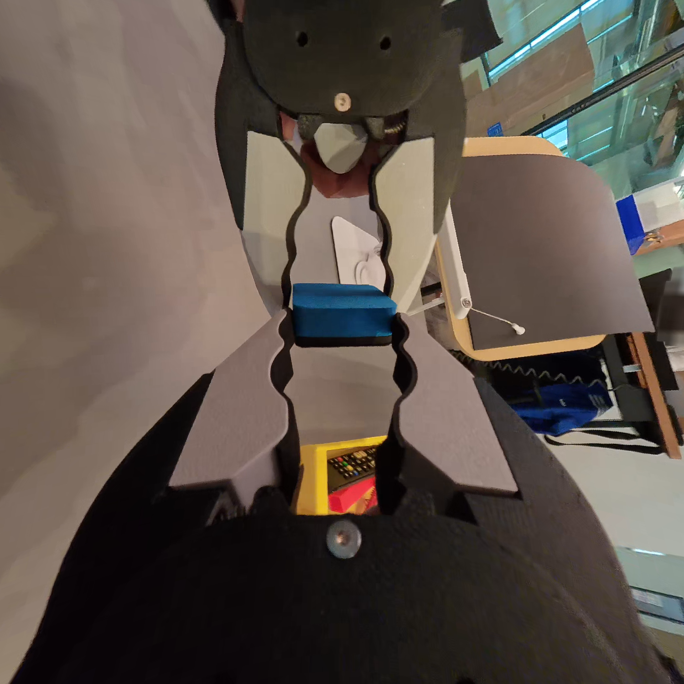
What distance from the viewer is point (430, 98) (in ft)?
0.384

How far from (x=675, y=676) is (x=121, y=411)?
113.79 inches

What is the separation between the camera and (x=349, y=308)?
0.132 m

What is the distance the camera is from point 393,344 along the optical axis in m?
0.128

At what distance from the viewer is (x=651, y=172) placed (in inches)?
150.44

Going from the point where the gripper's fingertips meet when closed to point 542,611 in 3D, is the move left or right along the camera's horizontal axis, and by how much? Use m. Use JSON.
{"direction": "right", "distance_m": 0.029}

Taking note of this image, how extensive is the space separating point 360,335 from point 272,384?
0.063 metres

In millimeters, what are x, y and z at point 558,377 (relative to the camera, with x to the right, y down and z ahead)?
(1296, 212, 1719)

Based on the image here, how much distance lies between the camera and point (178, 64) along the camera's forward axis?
31.5 centimetres

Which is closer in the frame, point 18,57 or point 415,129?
point 415,129

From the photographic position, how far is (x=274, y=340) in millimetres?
108

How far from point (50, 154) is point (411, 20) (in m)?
0.265

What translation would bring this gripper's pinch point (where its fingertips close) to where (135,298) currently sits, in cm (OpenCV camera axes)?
(-17.1, -2.1, 8.4)

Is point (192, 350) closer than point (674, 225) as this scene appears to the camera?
Yes

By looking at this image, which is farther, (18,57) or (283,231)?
(18,57)

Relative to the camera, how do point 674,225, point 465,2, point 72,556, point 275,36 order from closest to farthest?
point 72,556 < point 275,36 < point 465,2 < point 674,225

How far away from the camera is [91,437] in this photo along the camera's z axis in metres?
0.199

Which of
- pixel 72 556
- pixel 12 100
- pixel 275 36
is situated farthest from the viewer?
pixel 12 100

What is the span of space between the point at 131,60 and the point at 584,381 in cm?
216.2

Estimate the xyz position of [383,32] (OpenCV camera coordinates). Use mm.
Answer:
(15, -113, 105)

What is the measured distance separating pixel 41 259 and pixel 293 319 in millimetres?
201

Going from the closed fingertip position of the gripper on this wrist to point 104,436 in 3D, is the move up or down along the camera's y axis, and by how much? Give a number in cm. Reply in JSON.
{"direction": "down", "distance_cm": 8.2}

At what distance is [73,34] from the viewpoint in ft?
0.788

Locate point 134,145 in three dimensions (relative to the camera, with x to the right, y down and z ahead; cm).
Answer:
(-18.9, -17.9, 26.1)

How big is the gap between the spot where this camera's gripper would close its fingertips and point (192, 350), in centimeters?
18.0

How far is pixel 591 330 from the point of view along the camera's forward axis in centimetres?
40.4

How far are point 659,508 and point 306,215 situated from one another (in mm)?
4967
